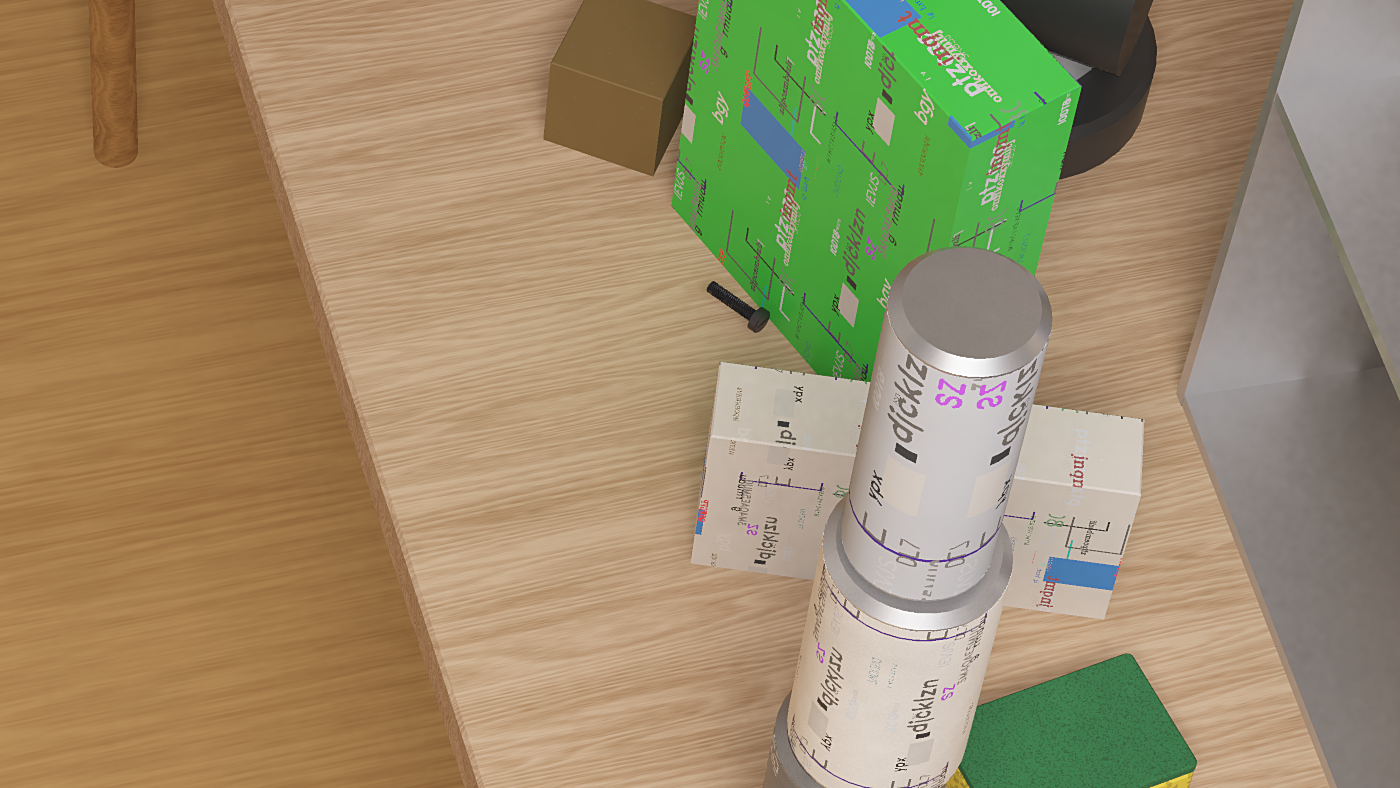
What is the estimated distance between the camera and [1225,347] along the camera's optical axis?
5.994 feet

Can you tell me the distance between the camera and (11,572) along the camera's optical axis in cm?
250.1

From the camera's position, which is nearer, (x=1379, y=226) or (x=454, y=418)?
(x=1379, y=226)

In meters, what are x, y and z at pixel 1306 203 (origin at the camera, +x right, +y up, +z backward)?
(0.251, 0.079, -1.756)

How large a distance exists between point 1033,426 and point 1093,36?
211 mm

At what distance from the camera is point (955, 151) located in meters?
1.66

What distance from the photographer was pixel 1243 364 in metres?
1.84

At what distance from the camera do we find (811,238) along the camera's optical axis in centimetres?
179.6

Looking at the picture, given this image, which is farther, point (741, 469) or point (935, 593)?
point (741, 469)

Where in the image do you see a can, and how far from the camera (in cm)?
[889,674], 146.0 cm

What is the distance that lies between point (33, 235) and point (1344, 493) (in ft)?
3.58

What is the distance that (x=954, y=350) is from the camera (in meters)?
1.33

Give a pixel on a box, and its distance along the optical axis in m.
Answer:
(864, 152), 1.723 m

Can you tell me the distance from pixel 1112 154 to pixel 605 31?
9.47 inches

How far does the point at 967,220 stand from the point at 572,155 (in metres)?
0.28

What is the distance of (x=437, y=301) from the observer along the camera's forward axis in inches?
72.94

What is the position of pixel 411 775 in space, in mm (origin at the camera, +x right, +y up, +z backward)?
(-166, -220, -2442)

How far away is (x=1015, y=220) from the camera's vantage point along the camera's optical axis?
5.635ft

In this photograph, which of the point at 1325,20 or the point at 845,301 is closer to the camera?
the point at 1325,20
